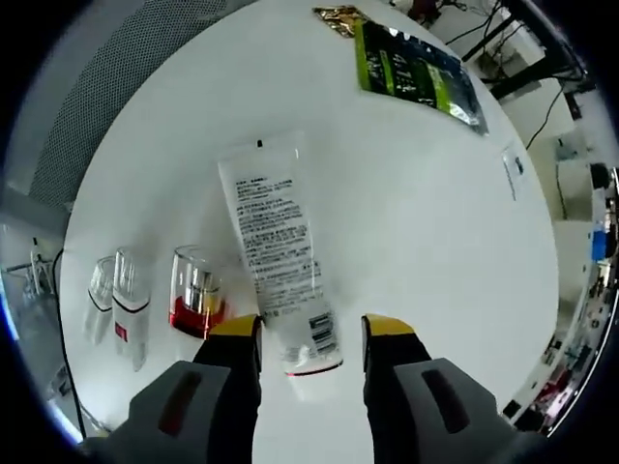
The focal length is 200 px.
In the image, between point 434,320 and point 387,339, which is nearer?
point 387,339

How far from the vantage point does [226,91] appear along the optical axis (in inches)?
4.83

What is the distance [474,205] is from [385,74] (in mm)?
142

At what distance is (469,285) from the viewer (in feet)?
0.481

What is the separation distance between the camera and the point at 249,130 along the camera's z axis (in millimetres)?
126

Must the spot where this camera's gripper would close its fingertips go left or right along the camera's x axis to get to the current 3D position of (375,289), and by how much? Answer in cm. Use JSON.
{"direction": "right", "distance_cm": 3.5}

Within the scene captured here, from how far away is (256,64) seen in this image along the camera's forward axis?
0.124 meters

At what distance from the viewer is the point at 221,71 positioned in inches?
4.76

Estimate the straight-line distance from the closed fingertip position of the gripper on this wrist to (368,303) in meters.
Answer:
0.031

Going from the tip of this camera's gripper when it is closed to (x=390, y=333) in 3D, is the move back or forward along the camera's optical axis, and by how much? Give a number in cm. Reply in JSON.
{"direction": "back", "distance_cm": 4.6}

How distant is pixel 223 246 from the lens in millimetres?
127

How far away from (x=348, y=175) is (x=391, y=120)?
2.40 inches

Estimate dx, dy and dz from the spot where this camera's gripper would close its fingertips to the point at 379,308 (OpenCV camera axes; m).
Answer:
(0.040, 0.005, 0.010)

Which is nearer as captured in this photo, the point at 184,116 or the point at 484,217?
the point at 184,116

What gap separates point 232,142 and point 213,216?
52 mm

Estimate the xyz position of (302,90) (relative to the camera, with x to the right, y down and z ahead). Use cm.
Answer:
(-0.7, -10.3, 12.8)

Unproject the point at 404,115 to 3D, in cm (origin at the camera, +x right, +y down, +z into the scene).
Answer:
(7.6, -9.1, 13.6)

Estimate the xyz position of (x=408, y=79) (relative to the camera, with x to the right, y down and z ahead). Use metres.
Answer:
(0.088, -0.134, 0.133)

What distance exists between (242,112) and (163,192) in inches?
3.25

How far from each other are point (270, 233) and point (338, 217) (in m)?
0.047

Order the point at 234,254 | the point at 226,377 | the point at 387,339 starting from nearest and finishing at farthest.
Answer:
the point at 226,377, the point at 387,339, the point at 234,254

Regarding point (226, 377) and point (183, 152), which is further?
point (183, 152)

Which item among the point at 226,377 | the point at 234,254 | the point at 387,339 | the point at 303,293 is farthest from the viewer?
the point at 234,254

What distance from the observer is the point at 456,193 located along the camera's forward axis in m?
0.142

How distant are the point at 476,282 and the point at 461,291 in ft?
0.076

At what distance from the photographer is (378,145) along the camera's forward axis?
5.28 inches

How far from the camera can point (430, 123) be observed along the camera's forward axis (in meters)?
0.138
